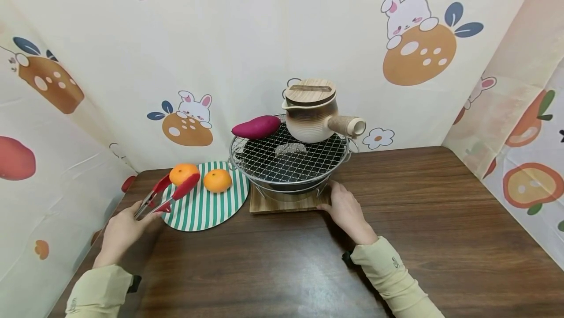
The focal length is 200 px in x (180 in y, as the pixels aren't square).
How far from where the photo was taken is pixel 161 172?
703mm

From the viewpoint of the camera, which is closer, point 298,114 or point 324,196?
point 298,114

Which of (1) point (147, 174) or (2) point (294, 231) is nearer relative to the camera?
(2) point (294, 231)

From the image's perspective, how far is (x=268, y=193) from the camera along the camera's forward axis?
535 millimetres

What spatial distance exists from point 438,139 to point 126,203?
37.33 inches

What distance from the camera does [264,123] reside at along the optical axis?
1.489 feet

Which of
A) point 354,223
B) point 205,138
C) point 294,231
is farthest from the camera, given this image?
point 205,138

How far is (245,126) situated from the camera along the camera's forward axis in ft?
1.49

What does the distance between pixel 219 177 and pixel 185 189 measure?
3.56 inches

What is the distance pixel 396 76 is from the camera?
1.510 feet

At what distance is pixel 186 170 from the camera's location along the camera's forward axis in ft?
1.77

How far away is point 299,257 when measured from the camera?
0.44 m

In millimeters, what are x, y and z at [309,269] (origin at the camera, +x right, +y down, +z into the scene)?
(57, 252, 424)

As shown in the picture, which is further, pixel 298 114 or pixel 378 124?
pixel 378 124

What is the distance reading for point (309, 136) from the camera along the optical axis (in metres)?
0.43

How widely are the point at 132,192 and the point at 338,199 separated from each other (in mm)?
610

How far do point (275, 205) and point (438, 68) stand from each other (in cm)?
49.5

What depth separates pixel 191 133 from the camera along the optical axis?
55.9 cm

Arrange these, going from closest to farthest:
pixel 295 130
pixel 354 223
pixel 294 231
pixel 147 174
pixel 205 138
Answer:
pixel 354 223
pixel 295 130
pixel 294 231
pixel 205 138
pixel 147 174

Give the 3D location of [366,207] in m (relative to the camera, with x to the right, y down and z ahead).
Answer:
(0.211, 0.133, 0.512)

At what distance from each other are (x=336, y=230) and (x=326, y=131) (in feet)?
0.85

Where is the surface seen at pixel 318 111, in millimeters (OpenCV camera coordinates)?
(72, -103, 401)

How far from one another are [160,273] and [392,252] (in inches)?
18.46
